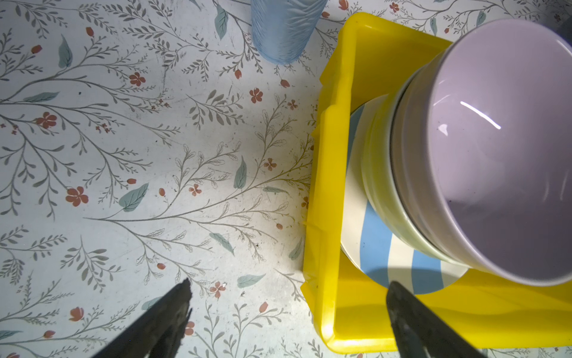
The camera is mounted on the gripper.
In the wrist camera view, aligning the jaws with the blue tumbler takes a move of 0.1 cm to the right and 12.6 cm up.
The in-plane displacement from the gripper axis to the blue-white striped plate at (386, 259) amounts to 10.4 cm to the right and 7.3 cm down.
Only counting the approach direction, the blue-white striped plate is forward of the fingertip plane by 8.8 cm.
